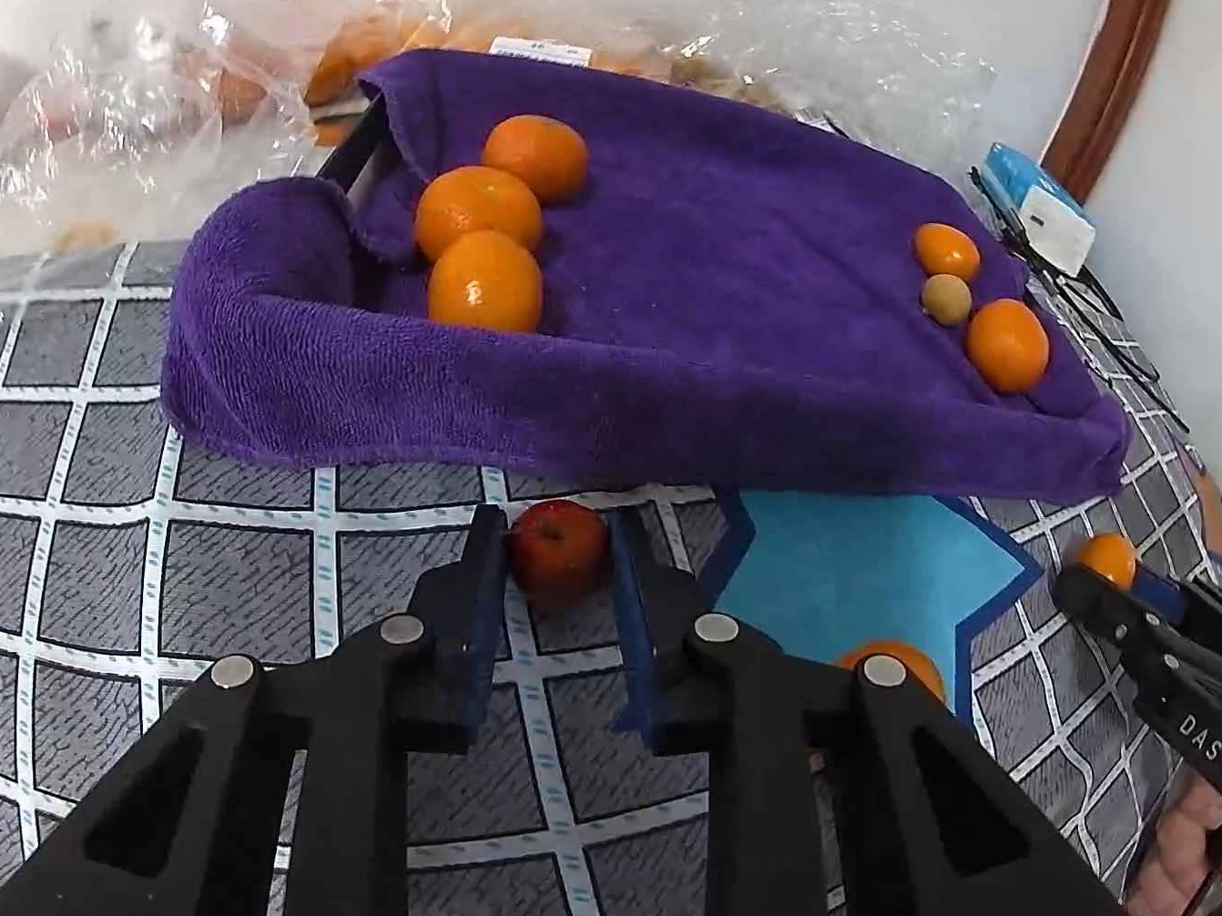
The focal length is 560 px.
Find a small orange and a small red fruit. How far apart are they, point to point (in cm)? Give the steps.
Small orange: pixel (461, 201), depth ≈ 16.1 cm
Small red fruit: pixel (556, 543), depth ≈ 11.0 cm
Offset in the image plane ≈ 9.1 cm
Depth offset = 16.1 - 11.0 = 5.1 cm
Straight-line distance = √(offset in the image plane² + depth offset²) = √(9.1² + 5.1²) = 10.4 cm
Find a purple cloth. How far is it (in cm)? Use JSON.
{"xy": [734, 329], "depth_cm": 18.5}
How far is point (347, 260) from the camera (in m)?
0.148
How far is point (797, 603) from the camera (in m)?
0.128
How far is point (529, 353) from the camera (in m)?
0.118
